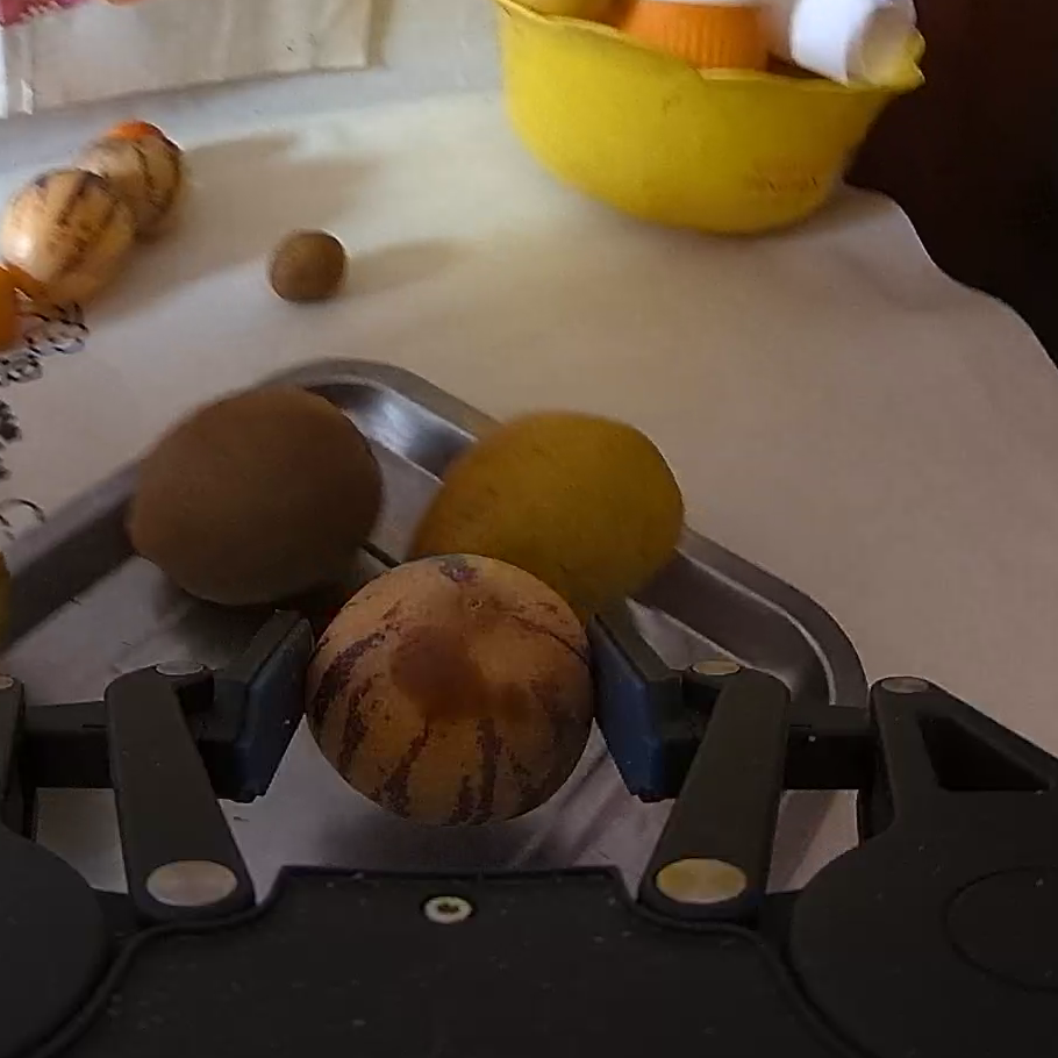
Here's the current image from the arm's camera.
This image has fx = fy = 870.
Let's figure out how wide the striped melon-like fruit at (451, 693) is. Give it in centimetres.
about 4.4 cm

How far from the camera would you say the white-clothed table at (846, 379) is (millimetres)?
about 313 mm

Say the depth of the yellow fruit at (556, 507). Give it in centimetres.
about 19.2 cm

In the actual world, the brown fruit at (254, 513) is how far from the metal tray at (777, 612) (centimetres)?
about 13.4 cm

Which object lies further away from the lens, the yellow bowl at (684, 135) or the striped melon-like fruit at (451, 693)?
the yellow bowl

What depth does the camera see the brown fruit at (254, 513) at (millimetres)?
about 201 mm

